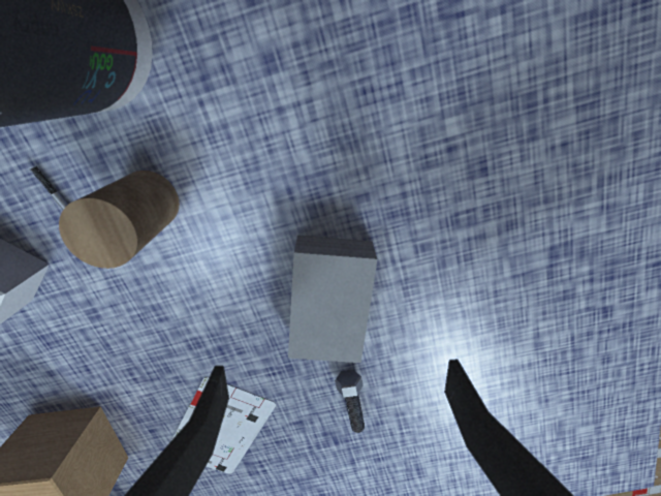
Is the card at 235,426 more remote from the camera than the block at 331,298?
Answer:
Yep
Looking at this photo, what's the depth of the spot at pixel 10,437 in centimeters?
Answer:
25.0 cm
What is the depth value of the cylinder at 119,219 in centimeters?
Answer:
15.5 cm
How far from the cylinder at 119,219 is the card at 235,426 in centimeters?
Answer:
18.6 cm
Could you check which is nearer to the camera, the spot at pixel 128,58 or the bolt at 350,390?
Answer:
The spot at pixel 128,58
distance camera the spot at pixel 184,225
I need it in centimeters.
Answer:
20.9 cm
Depth of the spot at pixel 389,455 minus depth of the spot at pixel 652,334 in centimeters?
Answer:
4.6 cm
